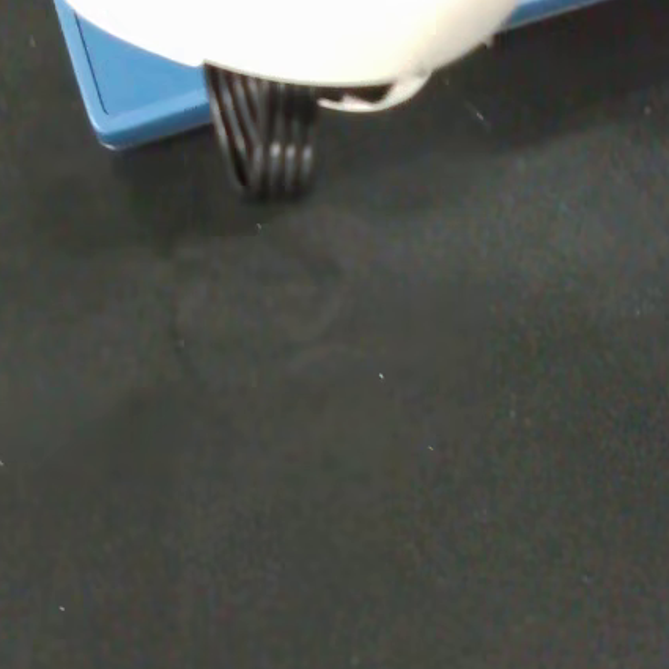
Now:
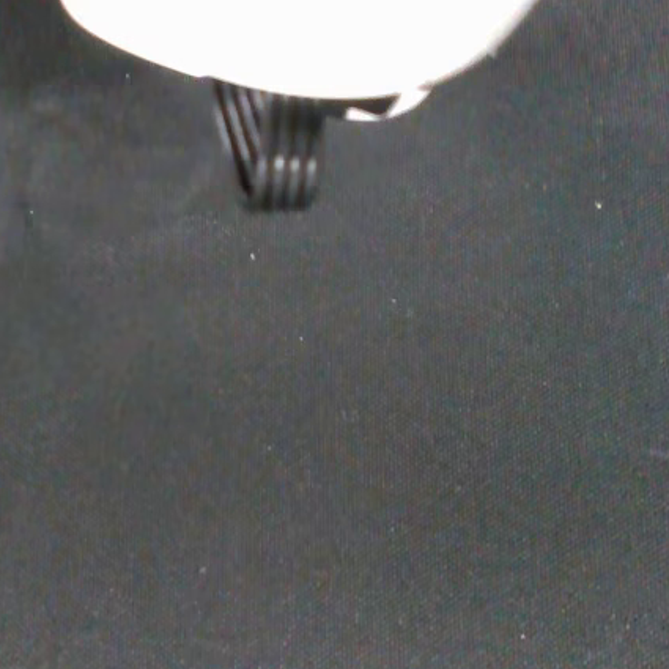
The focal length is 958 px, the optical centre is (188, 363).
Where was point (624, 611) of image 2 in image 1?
out of view
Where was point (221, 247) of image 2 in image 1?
[352, 368]
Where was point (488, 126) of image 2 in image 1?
[579, 256]
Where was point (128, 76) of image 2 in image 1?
[259, 226]
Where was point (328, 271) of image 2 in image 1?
[450, 385]
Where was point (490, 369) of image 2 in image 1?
[605, 466]
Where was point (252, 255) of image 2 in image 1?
[381, 373]
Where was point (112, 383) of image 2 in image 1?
[265, 490]
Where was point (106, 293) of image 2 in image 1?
[253, 411]
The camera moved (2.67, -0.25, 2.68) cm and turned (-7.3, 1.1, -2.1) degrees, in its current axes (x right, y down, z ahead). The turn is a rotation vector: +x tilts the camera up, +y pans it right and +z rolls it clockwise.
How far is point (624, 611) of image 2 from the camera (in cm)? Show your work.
Same point in image 1: out of view, so can't triangulate
Depth ≈ 16.5 cm
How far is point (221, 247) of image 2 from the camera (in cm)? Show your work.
Same point in image 1: (352, 368)
Lens distortion: small
Without the rotation = (352, 368) rotated by (7.3, -1.1, 2.1) degrees = (336, 251)
Parallax in x = 336 - 221 = 115 px
Pixels from centre = 336 - 188 = 148 px
Depth = (focal length × move right - pixels from centre × move ahead) / parallax = (958 × 2.67 - 148 × 2.68) / 115 = (2557.86 - 396.64) / 115 = 2161.22 / 115 = 18.8 cm
